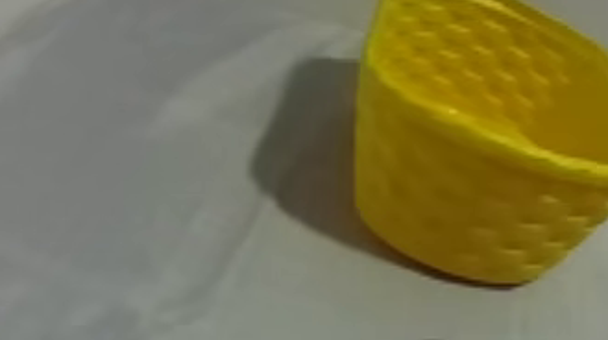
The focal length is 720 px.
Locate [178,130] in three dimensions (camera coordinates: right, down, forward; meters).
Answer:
(-0.090, -0.029, 0.507)

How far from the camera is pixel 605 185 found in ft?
1.27

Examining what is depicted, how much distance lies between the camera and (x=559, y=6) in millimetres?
642

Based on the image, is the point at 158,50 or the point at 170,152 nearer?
the point at 170,152

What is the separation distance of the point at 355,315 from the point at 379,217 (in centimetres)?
7.2

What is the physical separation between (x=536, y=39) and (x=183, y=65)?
290 mm

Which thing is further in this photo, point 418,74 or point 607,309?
point 418,74

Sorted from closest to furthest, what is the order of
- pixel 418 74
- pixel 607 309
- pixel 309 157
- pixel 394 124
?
1. pixel 394 124
2. pixel 607 309
3. pixel 309 157
4. pixel 418 74

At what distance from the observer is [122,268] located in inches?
15.39

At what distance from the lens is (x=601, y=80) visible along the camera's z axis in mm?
512

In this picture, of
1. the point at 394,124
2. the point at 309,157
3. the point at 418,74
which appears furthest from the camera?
the point at 418,74

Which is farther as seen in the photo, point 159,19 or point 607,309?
point 159,19

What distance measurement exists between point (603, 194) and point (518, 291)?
9.0 cm

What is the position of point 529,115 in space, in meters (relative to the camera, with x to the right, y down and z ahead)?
(0.184, -0.046, 0.567)

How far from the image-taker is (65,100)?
1.684 ft

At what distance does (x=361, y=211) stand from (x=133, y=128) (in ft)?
0.57

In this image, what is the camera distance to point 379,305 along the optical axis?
40.7cm

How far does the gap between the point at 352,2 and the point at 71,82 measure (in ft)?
0.98

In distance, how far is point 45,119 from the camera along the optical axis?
491mm

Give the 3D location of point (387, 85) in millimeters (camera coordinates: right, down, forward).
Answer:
(44, -45, 383)

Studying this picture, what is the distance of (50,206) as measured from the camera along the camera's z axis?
42.1 cm

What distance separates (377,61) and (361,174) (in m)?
0.08

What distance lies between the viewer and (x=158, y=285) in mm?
385
